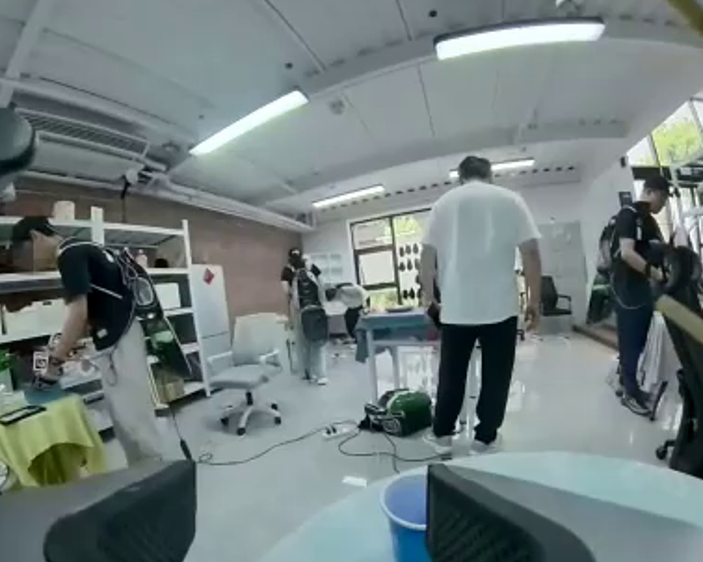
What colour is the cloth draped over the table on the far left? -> Yellow-green
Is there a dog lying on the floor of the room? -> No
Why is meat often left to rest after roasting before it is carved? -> Resting helps the meat keep its juices when it is cut.
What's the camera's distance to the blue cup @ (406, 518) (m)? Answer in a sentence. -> The blue cup @ (406, 518) lies at roughly 0.20 meters from the camera.
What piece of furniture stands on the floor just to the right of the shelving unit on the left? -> A swivel office chair
